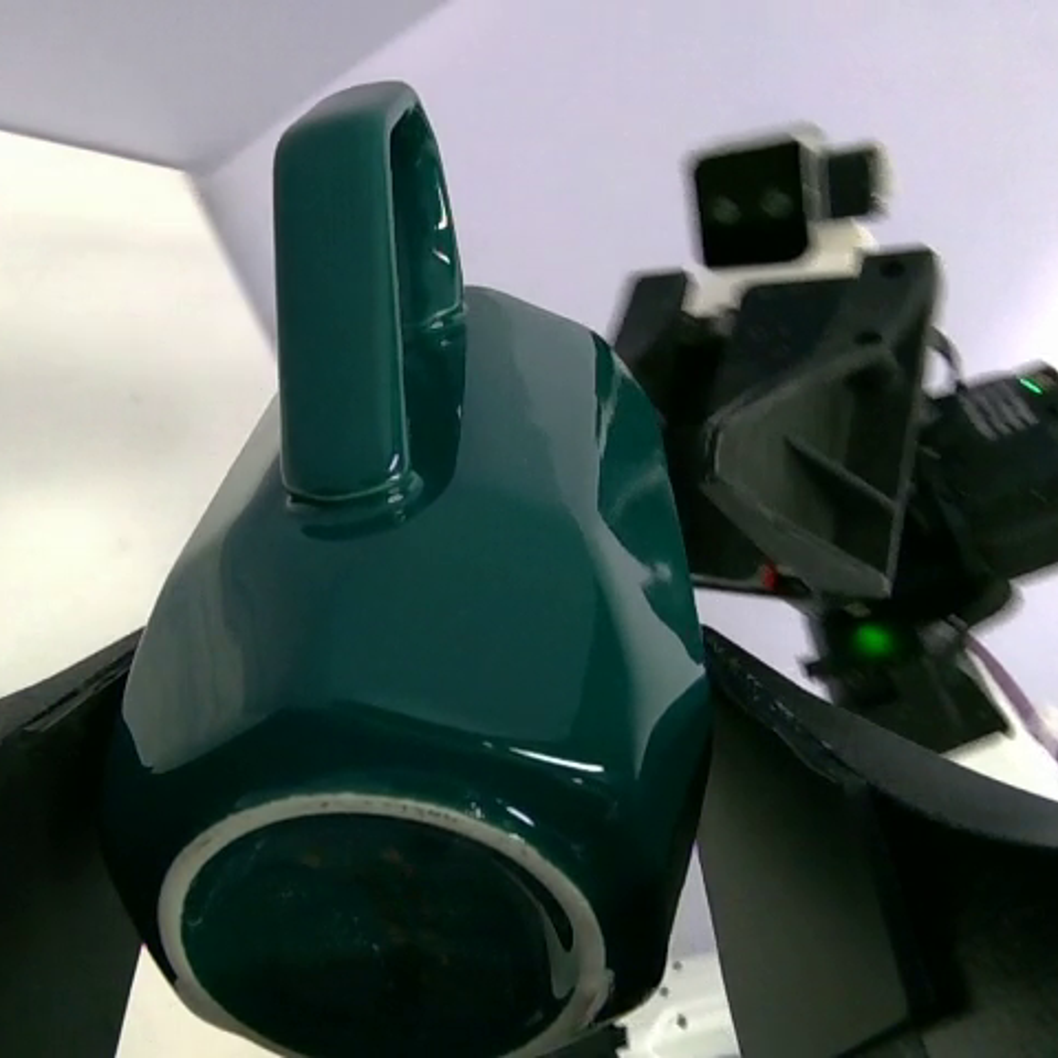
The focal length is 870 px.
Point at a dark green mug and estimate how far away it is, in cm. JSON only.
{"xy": [413, 748], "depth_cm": 7.7}
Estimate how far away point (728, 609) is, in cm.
78.9
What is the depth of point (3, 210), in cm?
56.5
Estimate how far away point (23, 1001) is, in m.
0.090
